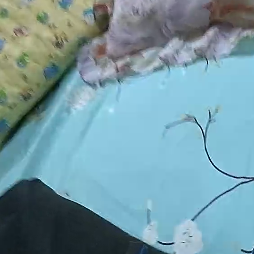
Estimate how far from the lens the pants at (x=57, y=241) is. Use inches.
8.7
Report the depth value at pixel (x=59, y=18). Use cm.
48.7
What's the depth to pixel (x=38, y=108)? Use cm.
54.9
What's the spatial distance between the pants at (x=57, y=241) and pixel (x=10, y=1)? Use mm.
472
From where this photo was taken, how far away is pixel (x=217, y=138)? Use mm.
218
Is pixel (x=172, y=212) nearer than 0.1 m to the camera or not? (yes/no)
no
